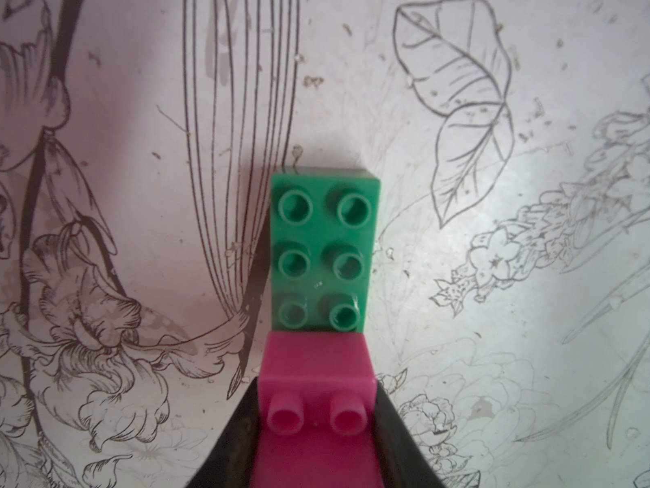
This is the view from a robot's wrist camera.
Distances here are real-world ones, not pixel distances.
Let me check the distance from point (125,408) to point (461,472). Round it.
17 centimeters
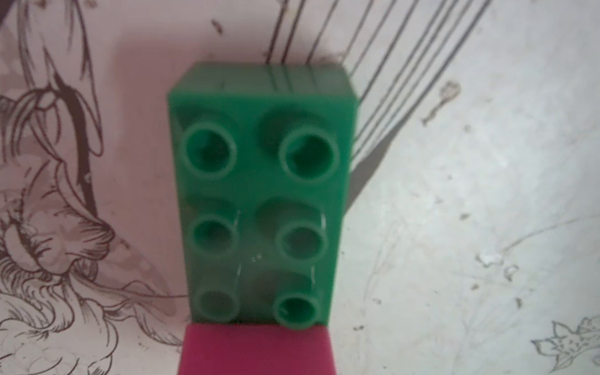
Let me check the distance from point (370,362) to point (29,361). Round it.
12 centimeters
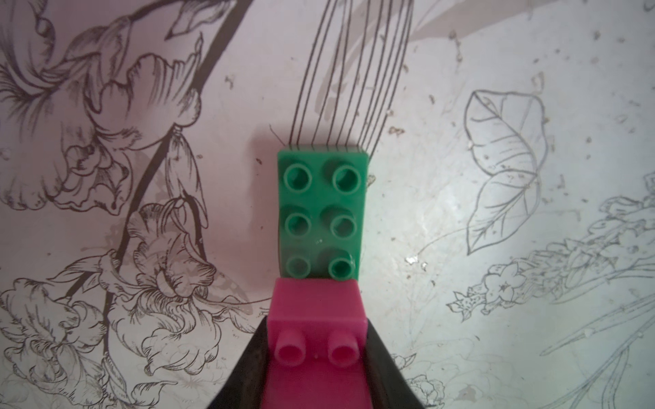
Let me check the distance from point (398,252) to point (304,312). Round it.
6 centimeters
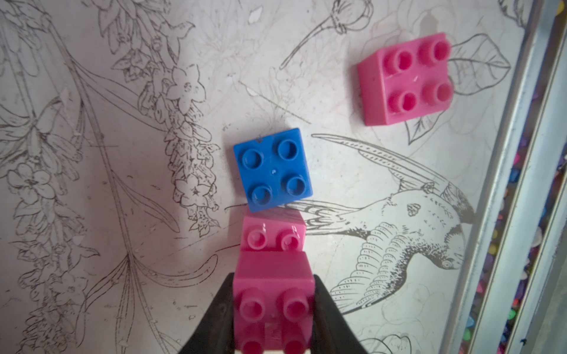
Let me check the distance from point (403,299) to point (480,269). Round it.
5 centimeters
